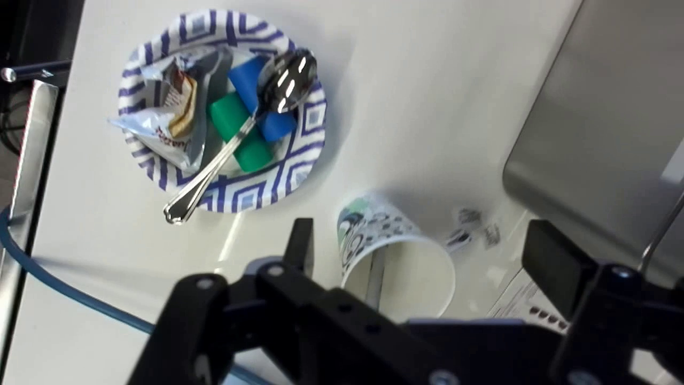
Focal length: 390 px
Give the depth of the grey stick at (375,275) relative to the camera. [m] Tell me briefly.
Approximately 0.294 metres.
Give the depth of the blue-patterned dish at (313,115) relative to the camera. [m] Tell me briefly.
Approximately 0.305 metres.
Give the depth of pixel (256,163) relative to the camera. [m] Tell me briefly.
Approximately 0.318 metres.
Give the depth of pixel (194,86) relative to the camera. [m] Tell me briefly.
Approximately 0.276 metres.
